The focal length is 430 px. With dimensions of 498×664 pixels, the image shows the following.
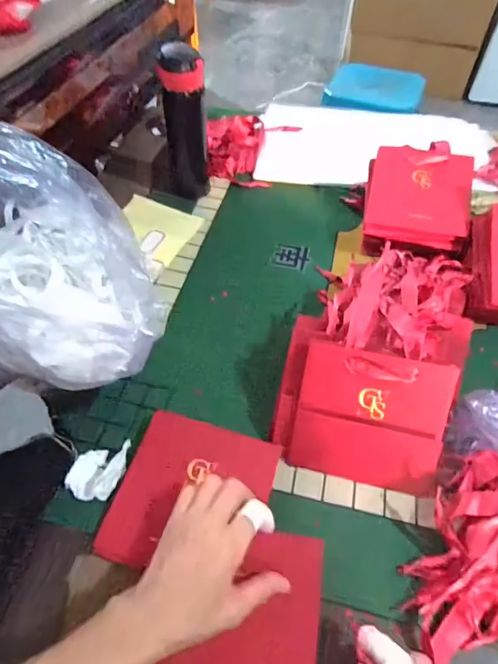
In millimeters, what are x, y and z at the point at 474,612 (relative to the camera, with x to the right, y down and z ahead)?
(188, 233, 358)

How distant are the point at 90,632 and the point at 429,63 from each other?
94.14 inches

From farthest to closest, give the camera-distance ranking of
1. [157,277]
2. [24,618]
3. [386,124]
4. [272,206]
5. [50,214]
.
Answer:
[386,124]
[272,206]
[157,277]
[50,214]
[24,618]

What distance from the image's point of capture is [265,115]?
0.868m

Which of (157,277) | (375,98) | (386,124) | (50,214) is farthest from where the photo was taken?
(375,98)

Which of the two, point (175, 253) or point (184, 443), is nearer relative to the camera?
point (184, 443)

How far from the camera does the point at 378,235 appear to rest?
0.615 m

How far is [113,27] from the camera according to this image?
599mm

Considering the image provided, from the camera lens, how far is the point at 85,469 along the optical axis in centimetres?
43.2

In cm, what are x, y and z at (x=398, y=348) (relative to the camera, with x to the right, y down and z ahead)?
(15.0, 1.6, 43.3)

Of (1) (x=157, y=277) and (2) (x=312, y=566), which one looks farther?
(1) (x=157, y=277)

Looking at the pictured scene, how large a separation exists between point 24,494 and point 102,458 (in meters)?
0.086

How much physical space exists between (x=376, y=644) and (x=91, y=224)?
46.5 cm

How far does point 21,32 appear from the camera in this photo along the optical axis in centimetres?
47.9

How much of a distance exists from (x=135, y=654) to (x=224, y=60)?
97.25 inches

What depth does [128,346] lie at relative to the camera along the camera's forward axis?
0.402 m

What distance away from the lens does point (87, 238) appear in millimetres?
466

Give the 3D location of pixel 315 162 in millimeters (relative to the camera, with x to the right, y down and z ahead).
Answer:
(120, -307, 778)

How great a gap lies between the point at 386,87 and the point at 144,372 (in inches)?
44.10

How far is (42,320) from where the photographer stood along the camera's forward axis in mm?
355

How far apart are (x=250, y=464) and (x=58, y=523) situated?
20.5 centimetres

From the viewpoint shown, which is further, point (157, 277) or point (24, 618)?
point (157, 277)

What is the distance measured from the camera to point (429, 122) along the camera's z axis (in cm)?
86.1
